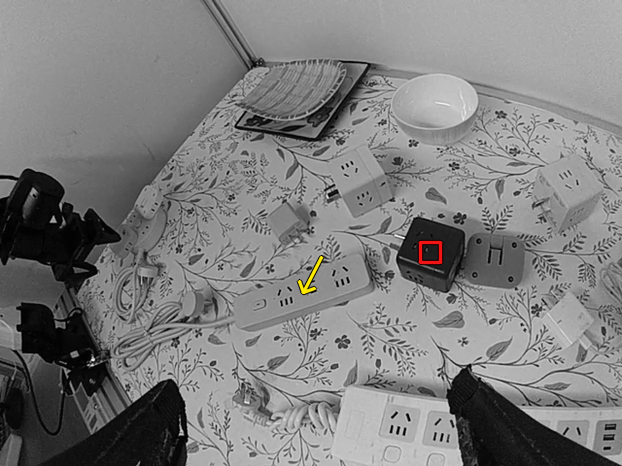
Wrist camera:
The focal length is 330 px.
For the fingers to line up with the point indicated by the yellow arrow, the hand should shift 10 millimetres left.
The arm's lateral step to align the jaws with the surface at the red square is 114 millimetres right.
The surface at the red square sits 309 millimetres from the camera.
